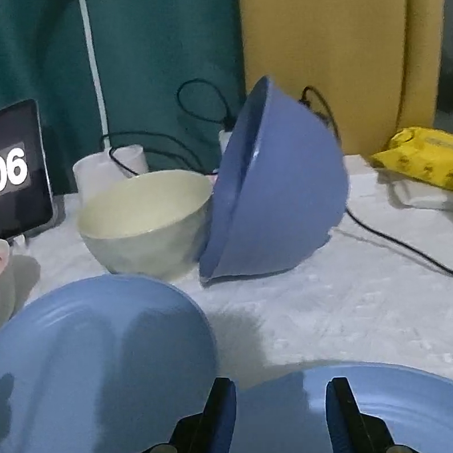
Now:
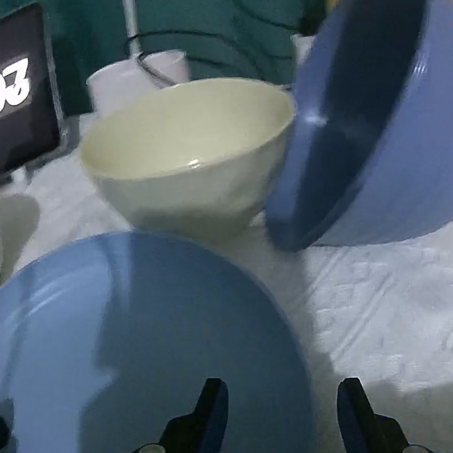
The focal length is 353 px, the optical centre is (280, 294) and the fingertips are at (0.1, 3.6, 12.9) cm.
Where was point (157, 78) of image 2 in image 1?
[124, 168]
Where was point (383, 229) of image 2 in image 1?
[255, 262]
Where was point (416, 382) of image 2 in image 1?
[295, 354]
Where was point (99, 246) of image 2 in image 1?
[88, 284]
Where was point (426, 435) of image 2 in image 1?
[297, 389]
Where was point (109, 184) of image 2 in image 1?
[94, 242]
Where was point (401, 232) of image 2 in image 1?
[272, 263]
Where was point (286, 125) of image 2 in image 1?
[205, 201]
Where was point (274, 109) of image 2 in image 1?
[198, 190]
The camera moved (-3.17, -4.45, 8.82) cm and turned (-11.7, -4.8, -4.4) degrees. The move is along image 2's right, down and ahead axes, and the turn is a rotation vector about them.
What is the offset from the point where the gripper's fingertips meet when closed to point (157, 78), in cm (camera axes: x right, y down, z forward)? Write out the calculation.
Same point in image 1: (124, 168)
Lens distortion: too large to triangulate
Depth ≈ 23.8 cm
Right of the camera ≈ -10.2 cm
Down from the camera ≈ -17.8 cm
From the fingertips = (right, down, depth) − fingertips = (-10.2, -17.8, 23.8) − (0.1, 3.6, 12.9) = (-10.3, -21.4, 10.9) cm
Between the fingers? no
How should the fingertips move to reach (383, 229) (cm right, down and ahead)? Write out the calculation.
Same point in image 1: (255, 262)
Lens distortion: small
Without the rotation = (255, 262) rotated by (11.7, 4.8, 4.4) degrees = (290, 186)
Parallax in x = 290 − 383 = -93 px
Pixels from centre = 290 − 280 = 10 px
Depth = (focal length × move right − pixels from centre × move ahead) ÷ parallax = (353 × (-3.17) − 10 × 8.82) ÷ (-93) = (-1119.01 − 88.2) ÷ (-93) = -1207.21 ÷ (-93) = 13.0 cm
Right of the camera ≈ 4.0 cm
Down from the camera ≈ -2.5 cm
From the fingertips = (right, down, depth) − fingertips = (4.0, -2.5, 13.0) − (0.1, 3.6, 12.9) = (3.9, -6.1, 0.1) cm
Between the fingers? no
